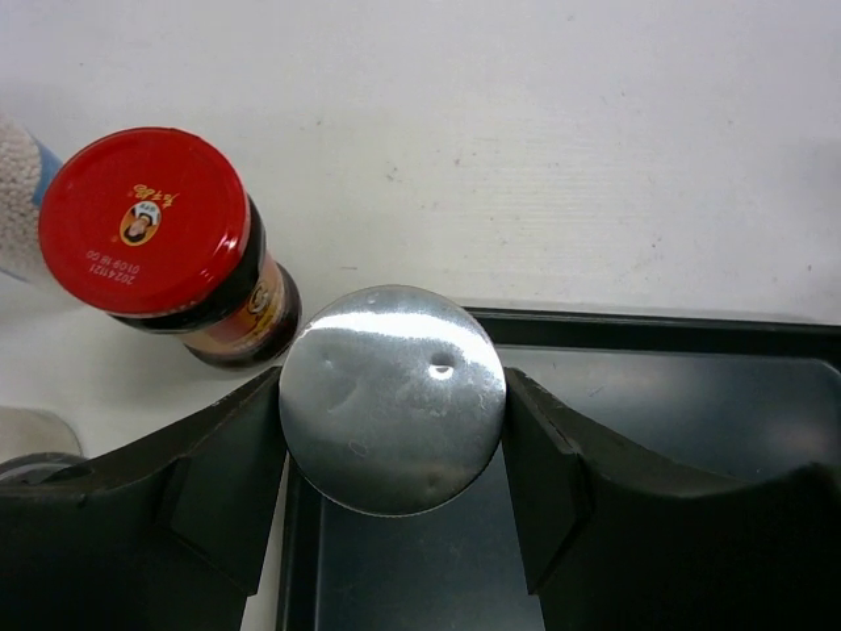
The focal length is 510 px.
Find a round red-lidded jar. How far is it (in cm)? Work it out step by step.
Location: (153, 235)
Endpoints: (138, 328), (223, 156)
Size in pixels = sqrt((223 - 138)^2 + (328 - 156)^2) = 192 px
True size: about 6.6 cm
Distance from the camera = focal length * true size / size in pixels = 510 * 6.6 / 192 = 17.5 cm
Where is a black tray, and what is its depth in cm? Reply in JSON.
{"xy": [670, 381], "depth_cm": 29.9}
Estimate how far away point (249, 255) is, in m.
0.18
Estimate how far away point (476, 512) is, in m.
0.28
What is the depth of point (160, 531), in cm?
7.5
